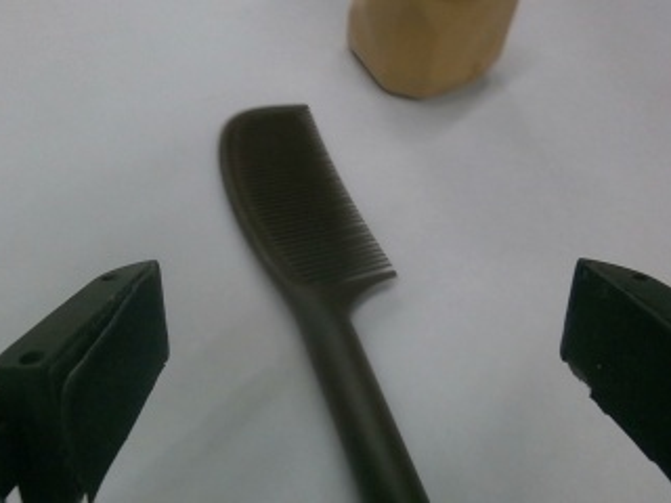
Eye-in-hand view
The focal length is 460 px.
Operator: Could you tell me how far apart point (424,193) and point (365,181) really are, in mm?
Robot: 28 millimetres.
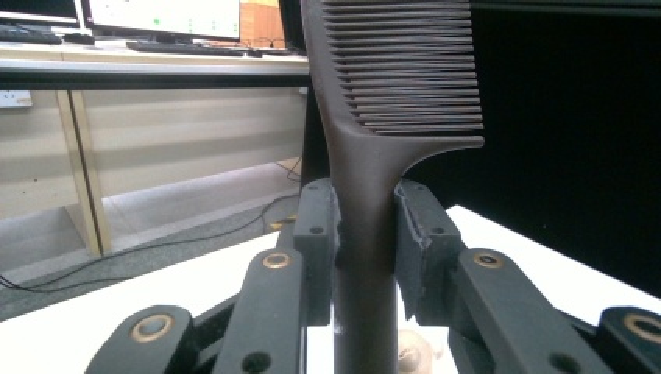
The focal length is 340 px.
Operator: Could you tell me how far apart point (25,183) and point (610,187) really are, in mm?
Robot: 1540 millimetres.
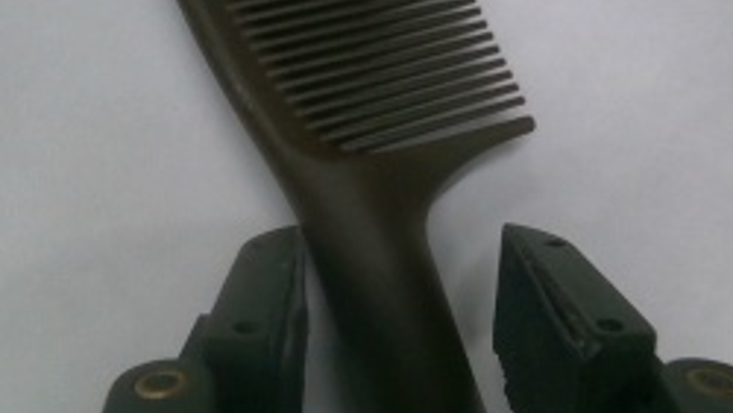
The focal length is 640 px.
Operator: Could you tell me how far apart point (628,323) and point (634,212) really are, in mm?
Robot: 58 millimetres.
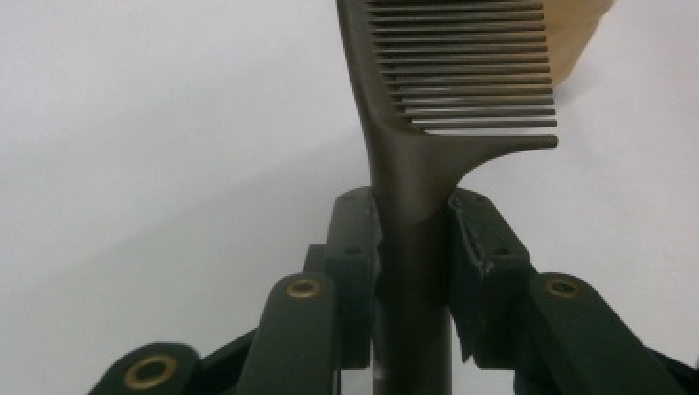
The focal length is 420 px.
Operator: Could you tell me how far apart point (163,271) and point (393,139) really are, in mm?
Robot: 121 millimetres.
